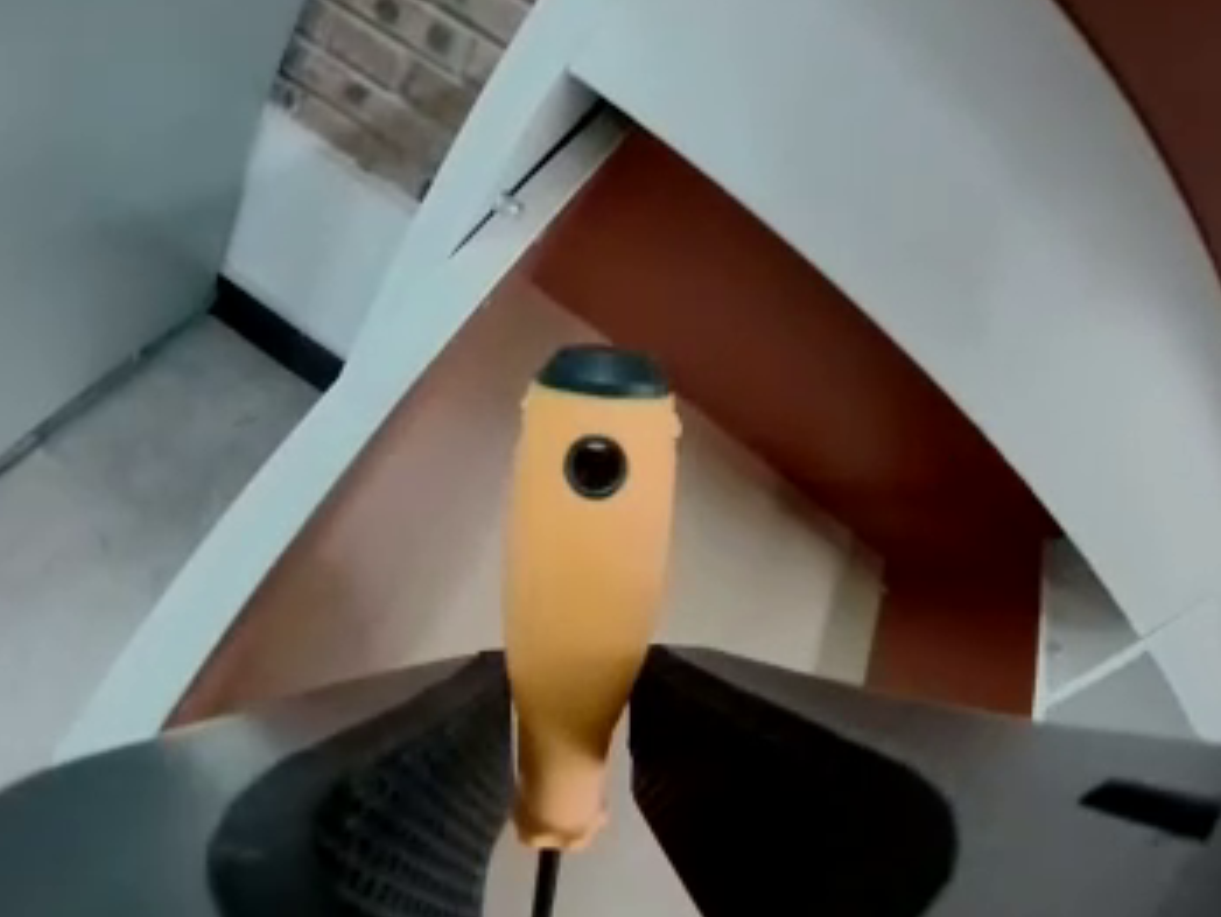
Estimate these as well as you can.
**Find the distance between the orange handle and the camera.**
Approx. 8.8 cm

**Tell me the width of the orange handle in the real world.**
Approx. 2.8 cm

